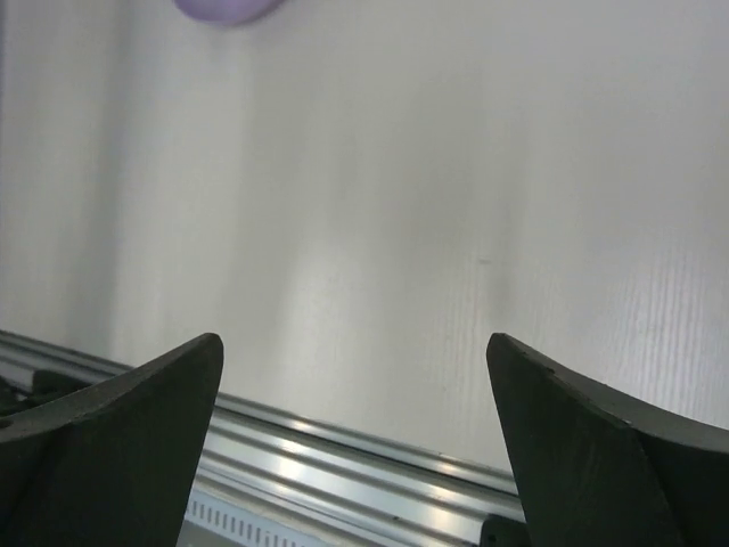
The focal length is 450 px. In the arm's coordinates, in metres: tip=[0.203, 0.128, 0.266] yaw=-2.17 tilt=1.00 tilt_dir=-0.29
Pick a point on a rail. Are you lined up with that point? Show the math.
Rail: at (342, 445)
Where the gripper would land if it went straight down: (483, 318)
Offset right in the picture ≈ -0.137 m
Offset up in the picture ≈ -0.126 m
Picture right, in the arm's axes = (cos(yaw), sin(yaw)) = (cos(-2.17), sin(-2.17)) = (-0.564, -0.826)
Picture up, in the arm's axes = (-sin(yaw), cos(yaw)) = (0.826, -0.564)
Move = offset right × picture right + offset up × picture up = -0.137 × (-0.564, -0.826) + (-0.126) × (0.826, -0.564) = (-0.027, 0.184) m
Goal = tip + move = (0.203, 0.128) + (-0.027, 0.184) = (0.176, 0.312) m
Length of the move = √((-0.027)² + 0.184²) = 0.186 m
Lined up (within 0.02 m)? 0.186 ≥ 0.02, so no
